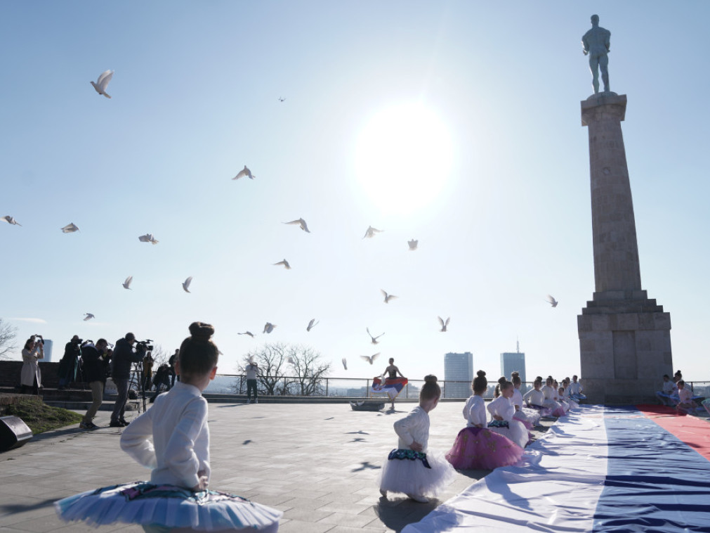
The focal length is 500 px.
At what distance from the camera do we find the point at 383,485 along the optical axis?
18.9 ft

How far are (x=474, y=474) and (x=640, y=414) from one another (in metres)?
13.3

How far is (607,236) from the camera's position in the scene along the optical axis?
1008 inches

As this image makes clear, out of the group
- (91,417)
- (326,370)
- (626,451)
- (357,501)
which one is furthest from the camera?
(326,370)

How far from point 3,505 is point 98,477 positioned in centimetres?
143

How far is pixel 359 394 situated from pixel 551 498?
24.7 m

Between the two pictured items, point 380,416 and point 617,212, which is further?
point 617,212

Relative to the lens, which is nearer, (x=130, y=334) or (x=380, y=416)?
(x=130, y=334)

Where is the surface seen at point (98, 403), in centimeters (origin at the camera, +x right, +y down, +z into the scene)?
(-597, 318, 1167)

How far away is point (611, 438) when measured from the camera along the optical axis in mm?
11449

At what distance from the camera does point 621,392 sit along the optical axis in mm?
23589

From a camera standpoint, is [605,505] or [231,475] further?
[231,475]

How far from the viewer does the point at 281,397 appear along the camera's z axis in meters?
24.7

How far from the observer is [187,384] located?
2976 mm

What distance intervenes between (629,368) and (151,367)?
831 inches

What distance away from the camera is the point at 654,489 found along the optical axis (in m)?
6.40

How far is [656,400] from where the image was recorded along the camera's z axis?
2261 cm

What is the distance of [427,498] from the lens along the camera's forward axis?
5.84 metres

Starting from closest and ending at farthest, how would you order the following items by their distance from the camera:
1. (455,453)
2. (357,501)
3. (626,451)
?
1. (357,501)
2. (455,453)
3. (626,451)

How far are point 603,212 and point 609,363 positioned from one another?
25.3 ft

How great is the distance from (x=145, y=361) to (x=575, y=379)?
65.3ft

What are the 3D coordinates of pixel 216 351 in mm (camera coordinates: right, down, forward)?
(-861, 527, 3119)

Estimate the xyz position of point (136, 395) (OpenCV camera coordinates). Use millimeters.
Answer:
(-8393, 4955, 19262)
